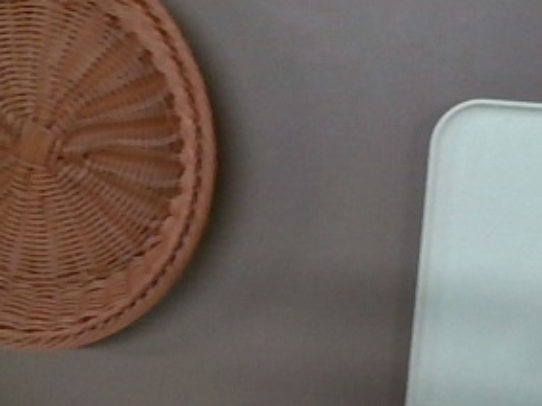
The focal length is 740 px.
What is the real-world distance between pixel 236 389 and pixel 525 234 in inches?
9.98

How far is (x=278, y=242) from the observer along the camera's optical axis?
0.563 metres

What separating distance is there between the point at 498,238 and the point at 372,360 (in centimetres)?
13.4

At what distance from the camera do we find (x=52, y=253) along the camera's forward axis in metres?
0.587

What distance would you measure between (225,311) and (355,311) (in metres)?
0.102

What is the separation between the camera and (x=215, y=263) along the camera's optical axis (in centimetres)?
57.5

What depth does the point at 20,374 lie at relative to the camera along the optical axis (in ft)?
2.040

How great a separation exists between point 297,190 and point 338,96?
0.244 ft

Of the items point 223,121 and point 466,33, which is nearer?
point 466,33

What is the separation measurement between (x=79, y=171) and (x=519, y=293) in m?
0.339

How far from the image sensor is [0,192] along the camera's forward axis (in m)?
0.590

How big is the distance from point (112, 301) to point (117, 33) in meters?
0.194

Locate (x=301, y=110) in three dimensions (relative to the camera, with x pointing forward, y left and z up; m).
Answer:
(0.548, -0.023, 0.066)

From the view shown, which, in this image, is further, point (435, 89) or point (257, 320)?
point (257, 320)

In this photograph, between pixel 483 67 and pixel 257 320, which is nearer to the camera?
pixel 483 67

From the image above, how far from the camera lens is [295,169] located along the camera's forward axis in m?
0.554

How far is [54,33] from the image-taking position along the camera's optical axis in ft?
1.850

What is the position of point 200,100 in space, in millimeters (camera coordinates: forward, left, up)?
(500, 45, 66)

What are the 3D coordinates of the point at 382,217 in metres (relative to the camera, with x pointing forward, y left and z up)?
(0.545, -0.082, -0.011)

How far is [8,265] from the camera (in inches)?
23.42

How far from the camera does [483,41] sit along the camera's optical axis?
51.6 cm
